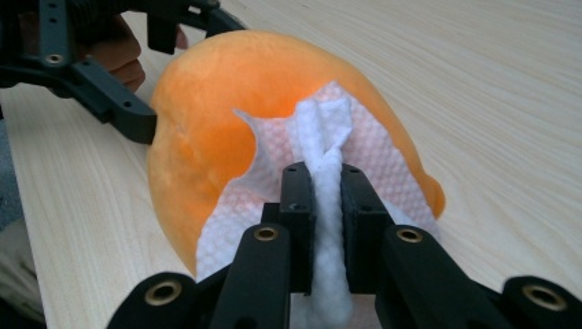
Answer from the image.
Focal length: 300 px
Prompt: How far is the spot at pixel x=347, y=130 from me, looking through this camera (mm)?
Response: Maybe 125 millimeters.

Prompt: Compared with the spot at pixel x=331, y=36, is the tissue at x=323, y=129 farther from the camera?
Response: no

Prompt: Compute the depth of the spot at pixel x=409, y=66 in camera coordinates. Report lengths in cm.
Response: Around 28.7 centimeters.

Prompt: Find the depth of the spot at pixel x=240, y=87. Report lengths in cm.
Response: About 13.3 centimeters.

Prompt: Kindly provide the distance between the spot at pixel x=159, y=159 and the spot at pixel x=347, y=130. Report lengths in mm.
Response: approx 87 millimeters

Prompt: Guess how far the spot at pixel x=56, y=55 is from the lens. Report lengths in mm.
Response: 131 millimeters from the camera.

